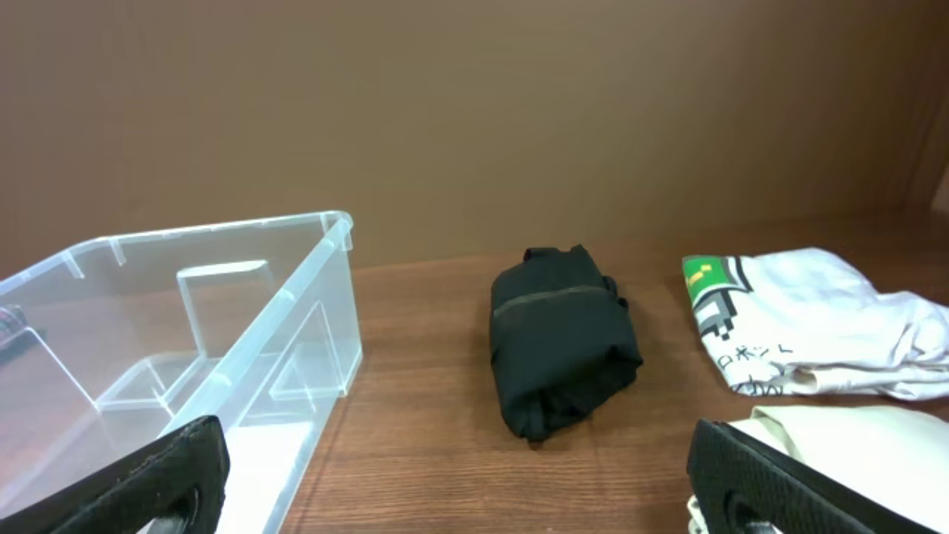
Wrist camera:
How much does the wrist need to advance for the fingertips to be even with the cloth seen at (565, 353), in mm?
196 millimeters
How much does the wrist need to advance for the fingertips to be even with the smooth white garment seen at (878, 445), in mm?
99 millimeters
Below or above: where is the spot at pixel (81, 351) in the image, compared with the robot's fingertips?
above
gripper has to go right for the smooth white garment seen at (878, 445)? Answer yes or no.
yes
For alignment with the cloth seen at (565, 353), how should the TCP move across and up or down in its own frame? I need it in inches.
right 2.5 inches, then down 4.5 inches
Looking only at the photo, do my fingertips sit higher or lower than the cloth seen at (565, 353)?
lower
